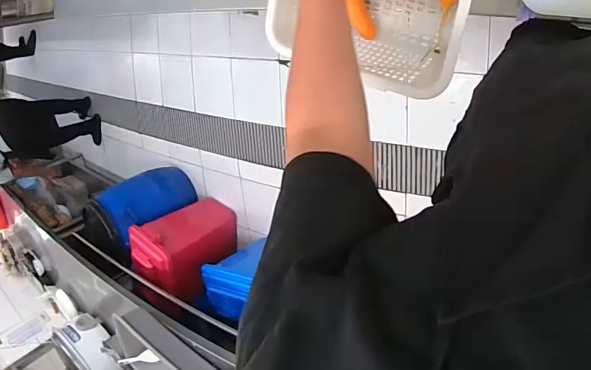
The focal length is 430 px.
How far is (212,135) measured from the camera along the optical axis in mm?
2472

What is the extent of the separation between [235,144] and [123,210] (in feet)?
2.651

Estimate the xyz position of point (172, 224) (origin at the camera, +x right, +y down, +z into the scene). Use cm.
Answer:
(-66.0, 22.4, 222.6)

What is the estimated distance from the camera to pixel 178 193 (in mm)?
2471

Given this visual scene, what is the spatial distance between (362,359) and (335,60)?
0.333 meters

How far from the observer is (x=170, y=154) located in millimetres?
2731

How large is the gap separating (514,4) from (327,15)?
0.281 m

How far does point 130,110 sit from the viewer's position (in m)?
2.931

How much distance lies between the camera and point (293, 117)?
45.9cm

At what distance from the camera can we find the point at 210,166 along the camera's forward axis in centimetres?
256.5

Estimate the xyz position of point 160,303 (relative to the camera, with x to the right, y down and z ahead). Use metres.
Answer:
(-0.694, 0.590, 2.007)

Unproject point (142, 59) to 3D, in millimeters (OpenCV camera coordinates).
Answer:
(-1039, -741, 2618)

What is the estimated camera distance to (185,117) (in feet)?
8.338

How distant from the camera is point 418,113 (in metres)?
1.606

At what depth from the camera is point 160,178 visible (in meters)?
2.653
